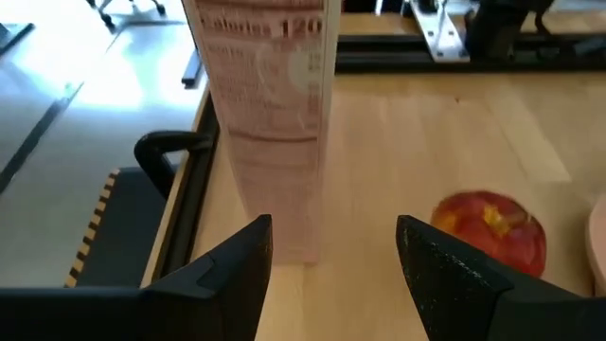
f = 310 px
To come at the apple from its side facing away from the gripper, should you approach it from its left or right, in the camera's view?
right
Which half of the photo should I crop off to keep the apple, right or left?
left
